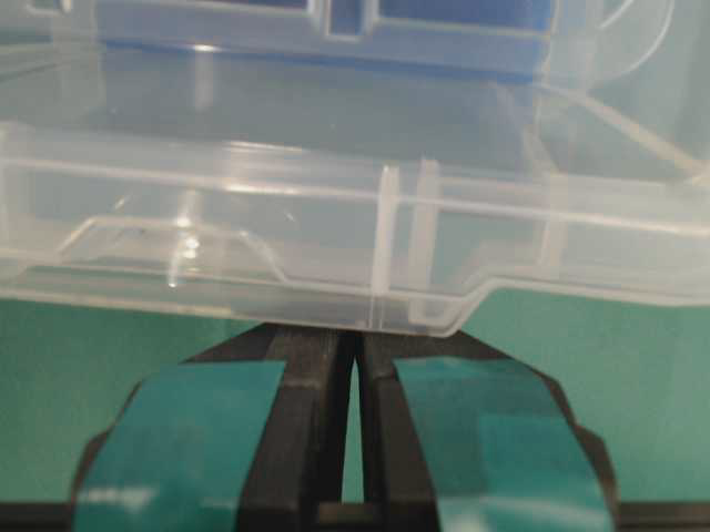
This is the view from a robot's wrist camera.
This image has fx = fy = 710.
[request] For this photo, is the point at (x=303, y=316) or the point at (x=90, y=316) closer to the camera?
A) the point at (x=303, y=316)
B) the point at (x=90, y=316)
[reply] A) the point at (x=303, y=316)
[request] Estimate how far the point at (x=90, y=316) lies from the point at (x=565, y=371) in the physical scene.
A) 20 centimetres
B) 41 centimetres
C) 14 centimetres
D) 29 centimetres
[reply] A) 20 centimetres
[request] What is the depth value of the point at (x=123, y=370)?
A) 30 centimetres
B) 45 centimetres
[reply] A) 30 centimetres
